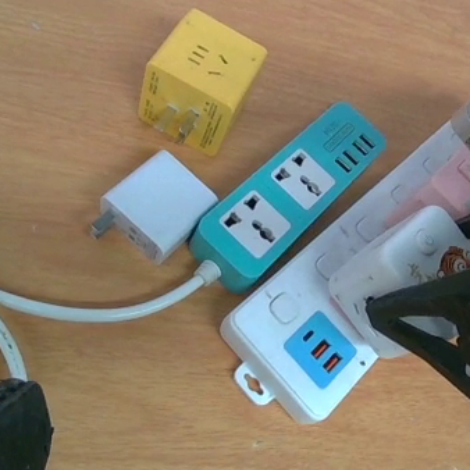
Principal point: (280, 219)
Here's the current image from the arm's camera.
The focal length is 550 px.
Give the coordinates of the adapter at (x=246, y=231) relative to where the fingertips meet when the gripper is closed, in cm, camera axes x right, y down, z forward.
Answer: (-2.1, -2.7, 23.2)
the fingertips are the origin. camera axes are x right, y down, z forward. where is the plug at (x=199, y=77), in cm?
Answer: (-5.0, -12.0, 23.3)
